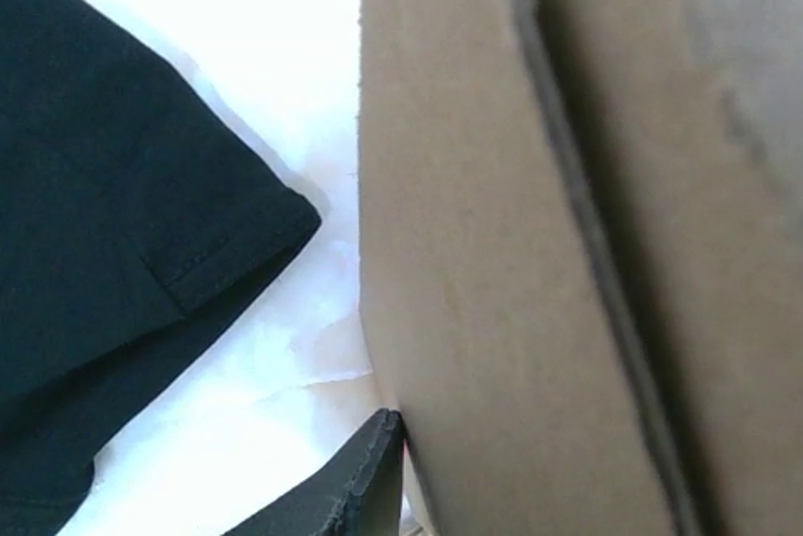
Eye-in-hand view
The fingertips would draw level with the black cloth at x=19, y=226 after a forward move of six centimetres.
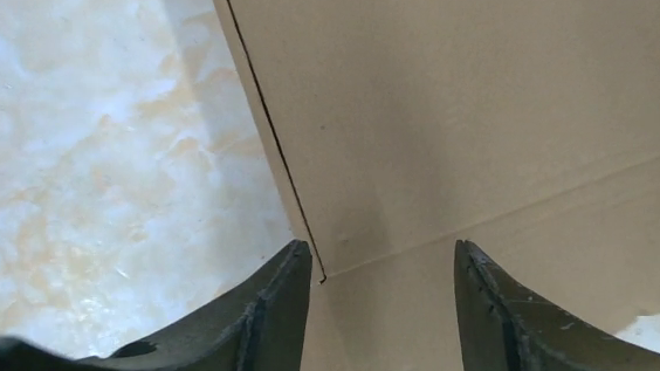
The fingertips would draw level with the cardboard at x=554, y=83 after a forward move of seven centimetres.
